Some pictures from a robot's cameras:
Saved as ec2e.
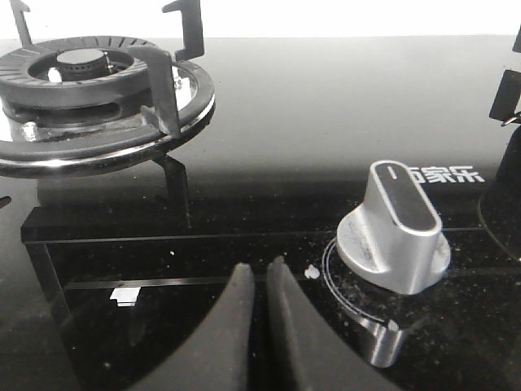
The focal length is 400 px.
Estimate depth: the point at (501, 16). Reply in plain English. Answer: I'd say 58.1cm.
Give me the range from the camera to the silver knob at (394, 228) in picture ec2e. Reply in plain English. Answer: Depth: 13.2cm.
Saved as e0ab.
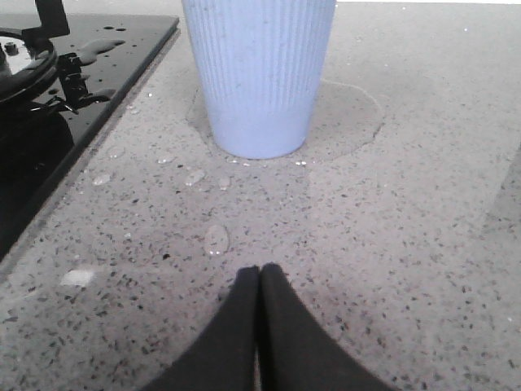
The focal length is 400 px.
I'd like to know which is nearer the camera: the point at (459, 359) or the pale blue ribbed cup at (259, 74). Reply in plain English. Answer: The closer one is the point at (459, 359).
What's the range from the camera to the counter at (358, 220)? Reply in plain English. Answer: 19.4cm or so.
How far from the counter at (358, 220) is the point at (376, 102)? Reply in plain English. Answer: About 12.6cm.
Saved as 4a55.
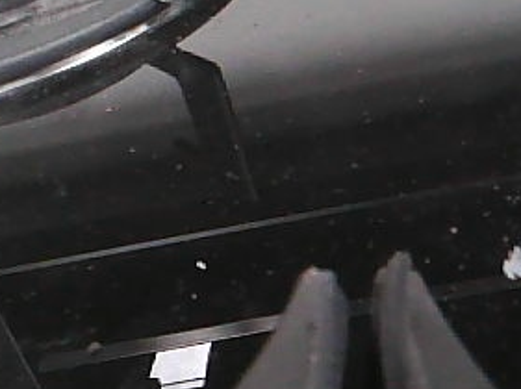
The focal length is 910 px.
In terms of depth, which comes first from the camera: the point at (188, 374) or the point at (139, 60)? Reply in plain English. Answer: It looks like the point at (188, 374) is nearer.
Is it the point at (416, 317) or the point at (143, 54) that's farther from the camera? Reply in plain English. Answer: The point at (143, 54) is deeper.
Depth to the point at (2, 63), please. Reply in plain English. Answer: It's roughly 25.4cm from the lens.
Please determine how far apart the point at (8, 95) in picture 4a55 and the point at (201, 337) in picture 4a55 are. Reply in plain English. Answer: Just about 11.6cm.
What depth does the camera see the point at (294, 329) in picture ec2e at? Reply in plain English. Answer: It's 6.9cm away.
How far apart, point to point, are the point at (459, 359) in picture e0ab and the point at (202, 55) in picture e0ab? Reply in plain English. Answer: Approximately 16.2cm.
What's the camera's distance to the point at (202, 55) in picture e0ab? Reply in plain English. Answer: Close to 18.6cm.
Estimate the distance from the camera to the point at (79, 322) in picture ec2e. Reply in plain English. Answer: That's 14.7cm.
